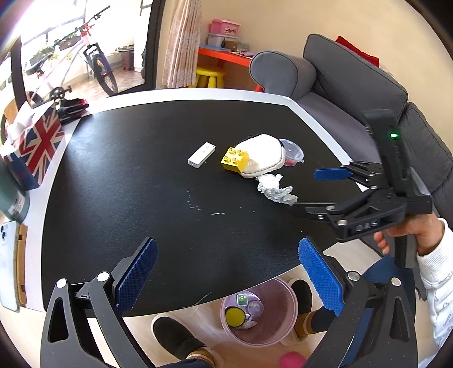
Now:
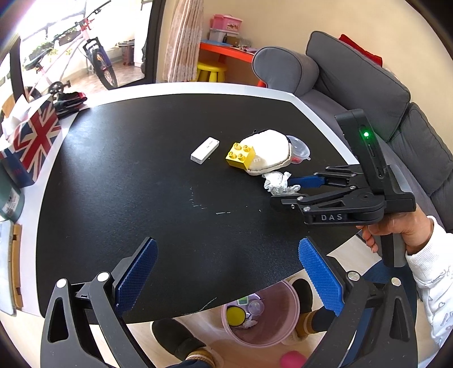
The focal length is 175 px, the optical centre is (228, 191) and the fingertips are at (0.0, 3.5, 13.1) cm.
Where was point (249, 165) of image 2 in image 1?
[243, 168]
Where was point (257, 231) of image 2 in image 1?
[251, 231]
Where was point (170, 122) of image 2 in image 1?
[169, 128]
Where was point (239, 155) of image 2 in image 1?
[234, 159]
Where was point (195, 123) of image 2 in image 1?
[194, 127]
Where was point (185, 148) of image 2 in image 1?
[184, 151]
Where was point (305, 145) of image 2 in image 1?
[299, 148]
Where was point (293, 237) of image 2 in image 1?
[284, 235]
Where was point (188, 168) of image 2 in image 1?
[185, 171]
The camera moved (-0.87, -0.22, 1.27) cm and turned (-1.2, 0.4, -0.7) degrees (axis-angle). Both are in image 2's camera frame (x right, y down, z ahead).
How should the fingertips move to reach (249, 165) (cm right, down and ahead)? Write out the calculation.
Match in image 1: (243, 168)
Lens distortion: small
With the camera's turn undone = (243, 168) rotated by (1.2, -0.4, 0.7) degrees = (242, 164)
Shift in x = 242 − 249 = -7 px, too small to triangulate
Depth ≈ 25.0 cm
Right of the camera = (x − centre x) × depth / focal length = (249 − 228) × 25.0 / 175 = 3.0 cm
Down from the camera = (y − centre y) × depth / focal length = (165 − 191) × 25.0 / 175 = -3.7 cm
Offset = (right, down, depth) − fingertips = (3.0, -3.7, 25.0) − (0.0, 3.5, 13.1) = (3.0, -7.2, 11.9) cm
Between the fingers? no
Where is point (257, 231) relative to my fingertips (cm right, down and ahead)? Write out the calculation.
Match in image 1: (251, 231)
Lens distortion: small
With the camera's turn undone = (251, 231) rotated by (1.2, -0.4, 0.7) degrees = (249, 227)
Shift in x = 249 − 257 = -8 px, too small to triangulate
Depth ≈ 21.1 cm
Right of the camera ≈ 3.6 cm
Down from the camera ≈ 5.0 cm
Offset = (right, down, depth) − fingertips = (3.6, 5.0, 21.1) − (0.0, 3.5, 13.1) = (3.6, 1.5, 8.0) cm
Between the fingers? no
